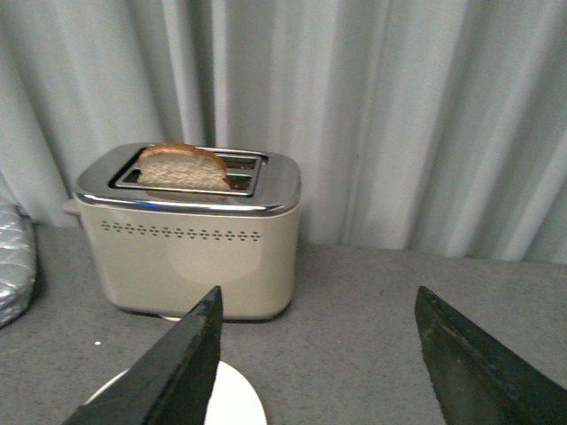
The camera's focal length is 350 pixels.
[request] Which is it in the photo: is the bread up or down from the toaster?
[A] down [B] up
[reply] [B]
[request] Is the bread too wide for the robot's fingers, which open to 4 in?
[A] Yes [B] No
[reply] [B]
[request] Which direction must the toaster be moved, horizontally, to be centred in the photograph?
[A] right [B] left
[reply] [A]
